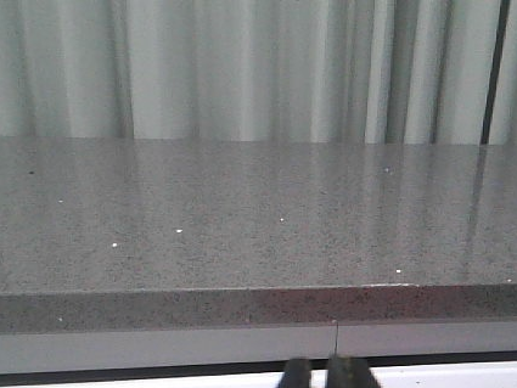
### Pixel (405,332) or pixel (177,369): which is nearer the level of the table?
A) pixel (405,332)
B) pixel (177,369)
B) pixel (177,369)

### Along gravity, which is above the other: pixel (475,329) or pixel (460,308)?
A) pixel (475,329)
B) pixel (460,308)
B) pixel (460,308)

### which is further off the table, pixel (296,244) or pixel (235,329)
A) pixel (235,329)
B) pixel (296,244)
B) pixel (296,244)

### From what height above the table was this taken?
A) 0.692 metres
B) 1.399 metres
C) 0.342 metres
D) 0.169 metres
C) 0.342 metres

